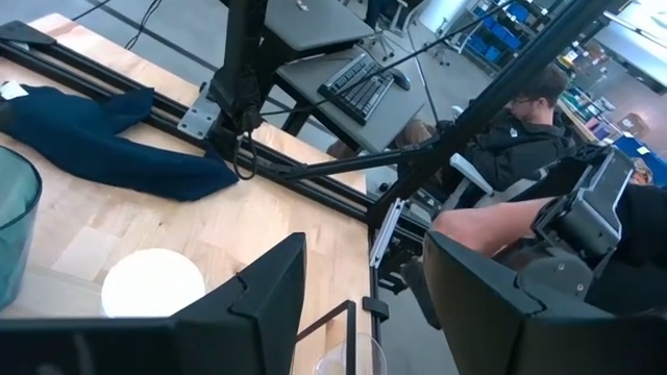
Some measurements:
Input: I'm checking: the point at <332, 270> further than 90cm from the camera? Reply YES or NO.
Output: NO
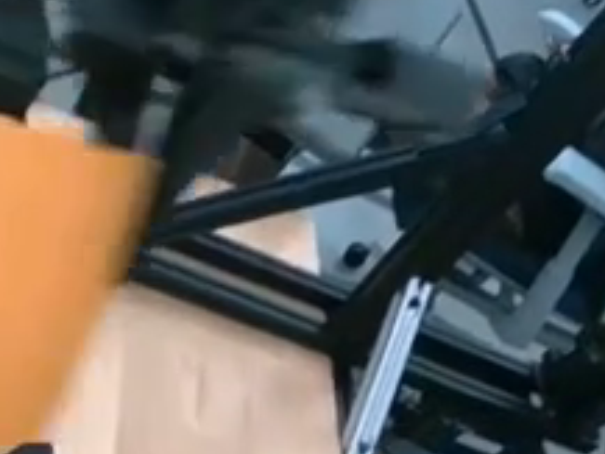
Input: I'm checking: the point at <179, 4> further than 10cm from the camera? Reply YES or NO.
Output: YES
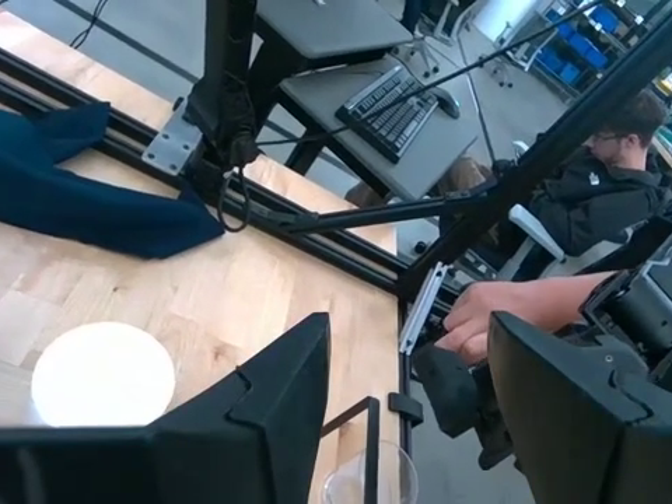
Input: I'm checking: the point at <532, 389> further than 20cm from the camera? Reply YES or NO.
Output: NO
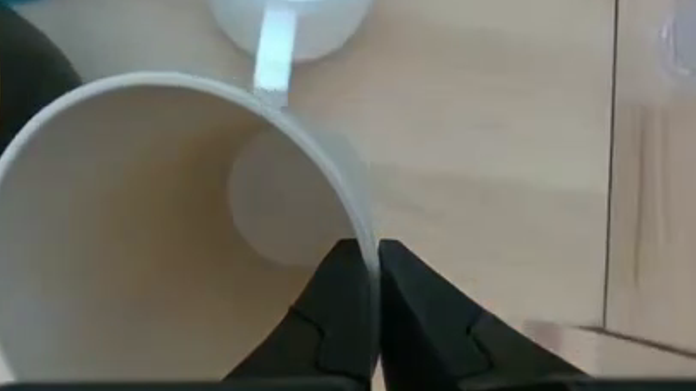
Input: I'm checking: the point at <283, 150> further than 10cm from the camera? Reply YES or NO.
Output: YES
